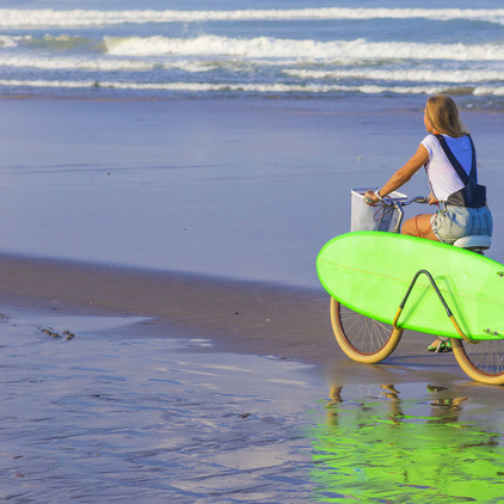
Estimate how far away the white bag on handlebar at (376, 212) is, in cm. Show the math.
Edge pixels: (350, 198), (407, 198)
Real size ≈ 35.9 cm
Apparent size = 407 - 350 = 57 px
Focal length ≈ 2040 px
Depth = focal length × real size / apparent size = 2040 × 35.9 / 57 = 1284.8 cm
